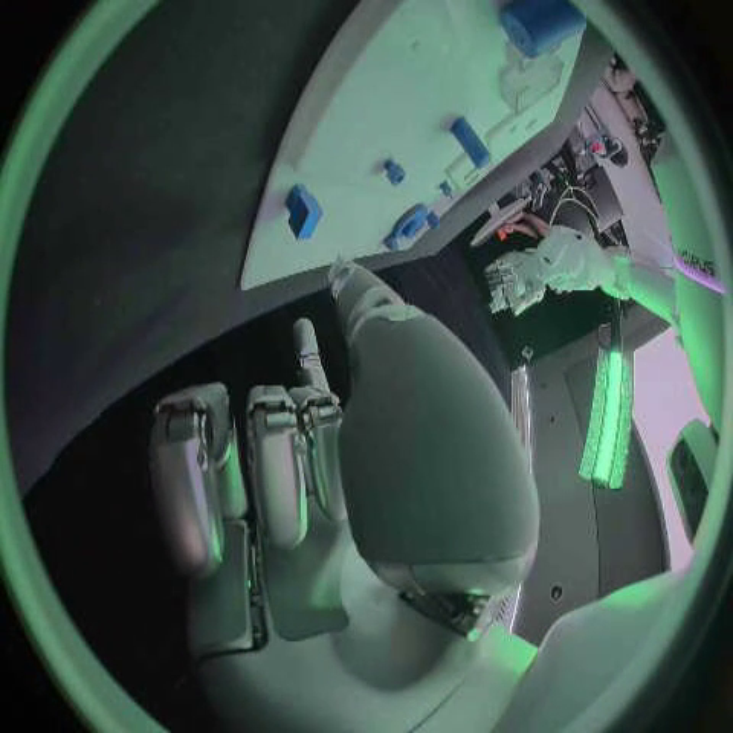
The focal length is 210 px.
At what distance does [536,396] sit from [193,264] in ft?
9.193

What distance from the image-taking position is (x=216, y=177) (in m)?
0.077

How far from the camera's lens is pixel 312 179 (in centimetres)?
11.7

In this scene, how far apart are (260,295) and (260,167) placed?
0.484 ft

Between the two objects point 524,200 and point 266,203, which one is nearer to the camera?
point 266,203

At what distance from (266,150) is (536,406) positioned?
104.82 inches

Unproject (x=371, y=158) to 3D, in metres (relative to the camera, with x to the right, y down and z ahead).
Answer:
(0.008, -0.118, 0.118)

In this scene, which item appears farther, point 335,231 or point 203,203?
point 335,231

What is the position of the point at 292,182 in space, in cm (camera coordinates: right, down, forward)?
(-4.4, -9.6, 11.0)

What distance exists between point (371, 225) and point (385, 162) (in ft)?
0.369

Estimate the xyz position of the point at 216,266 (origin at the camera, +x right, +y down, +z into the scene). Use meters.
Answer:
(-0.115, -0.064, 0.133)

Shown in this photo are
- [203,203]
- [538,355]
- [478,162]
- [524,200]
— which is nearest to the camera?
[203,203]

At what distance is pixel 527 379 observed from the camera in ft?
7.071

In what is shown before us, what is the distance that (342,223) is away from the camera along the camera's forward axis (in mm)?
196

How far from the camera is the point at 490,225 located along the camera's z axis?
1.359 m

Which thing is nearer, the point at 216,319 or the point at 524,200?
the point at 216,319

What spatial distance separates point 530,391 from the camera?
1.980 metres

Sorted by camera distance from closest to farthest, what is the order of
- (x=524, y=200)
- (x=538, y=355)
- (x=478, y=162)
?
(x=478, y=162), (x=524, y=200), (x=538, y=355)

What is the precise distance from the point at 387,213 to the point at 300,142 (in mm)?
174

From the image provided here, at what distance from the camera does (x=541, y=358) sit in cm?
219.9

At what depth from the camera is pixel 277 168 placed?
0.094m

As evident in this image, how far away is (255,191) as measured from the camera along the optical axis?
0.343ft

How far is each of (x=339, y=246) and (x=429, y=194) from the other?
0.152 meters
